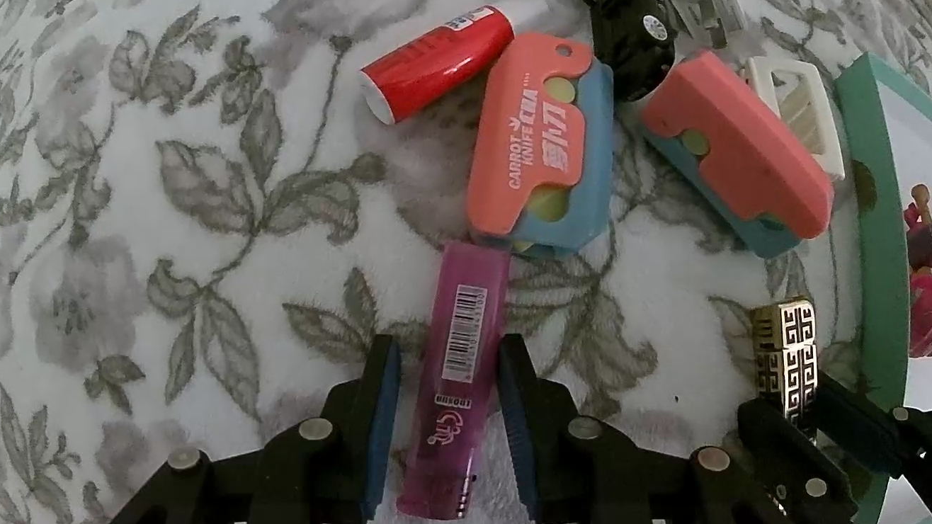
Question: If I'm looking through this camera, how far away is the red tube at (x=416, y=74)?
Answer: 126 millimetres.

Question: gripper aperture needed for the purple lighter?
Answer: 19 millimetres.

Question: When you look at this photo, can you tell me which of the two, the purple lighter or the floral cloth, is positioned farther away from the camera that took it?
Answer: The floral cloth.

